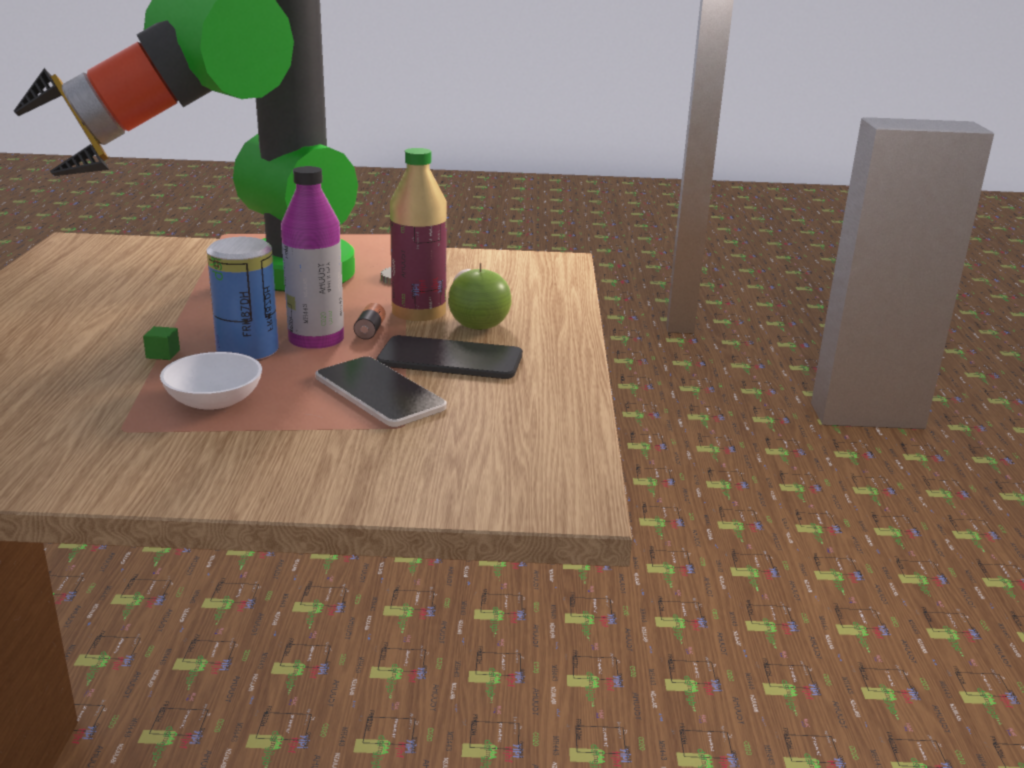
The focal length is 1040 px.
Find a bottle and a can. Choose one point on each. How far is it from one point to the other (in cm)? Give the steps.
Bottle: at (312, 265), depth ~ 110.8 cm
Can: at (243, 296), depth ~ 107.3 cm
Offset in the image plane ~ 7.4 cm
Depth offset = 110.8 - 107.3 = 3.5 cm
Total distance = sqrt(offset in the image plane**2 + depth offset**2) = sqrt(7.4**2 + 3.5**2) = 8.2 cm
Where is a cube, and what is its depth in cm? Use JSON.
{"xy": [161, 343], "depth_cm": 110.1}
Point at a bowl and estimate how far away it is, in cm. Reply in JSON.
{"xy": [211, 379], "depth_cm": 105.3}
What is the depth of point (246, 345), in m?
1.10
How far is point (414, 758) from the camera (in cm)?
185.6
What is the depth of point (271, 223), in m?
1.30
